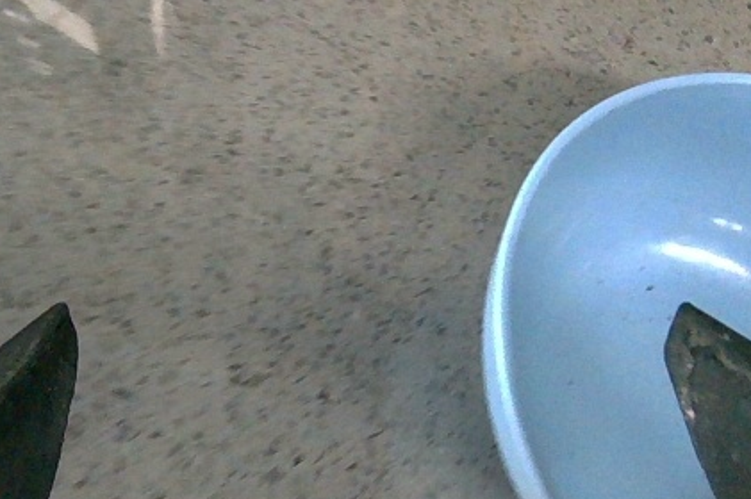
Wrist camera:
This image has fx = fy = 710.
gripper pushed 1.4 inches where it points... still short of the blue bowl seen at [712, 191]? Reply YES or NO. YES
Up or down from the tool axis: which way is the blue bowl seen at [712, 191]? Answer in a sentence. Move down.
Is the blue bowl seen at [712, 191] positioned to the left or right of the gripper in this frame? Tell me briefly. Hmm, right.
